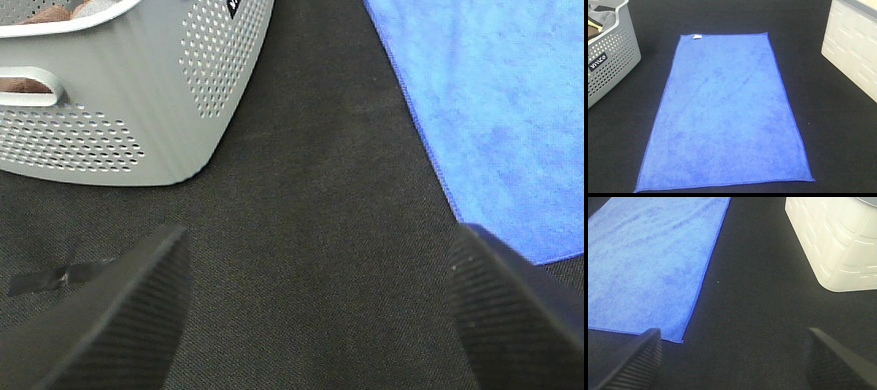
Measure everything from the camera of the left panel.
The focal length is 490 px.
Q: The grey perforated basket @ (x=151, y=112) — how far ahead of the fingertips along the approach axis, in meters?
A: 0.250
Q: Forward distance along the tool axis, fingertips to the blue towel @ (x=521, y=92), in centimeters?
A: 35.1
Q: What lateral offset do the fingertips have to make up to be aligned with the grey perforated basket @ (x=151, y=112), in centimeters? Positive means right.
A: -12.1
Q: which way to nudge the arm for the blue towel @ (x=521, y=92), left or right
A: right
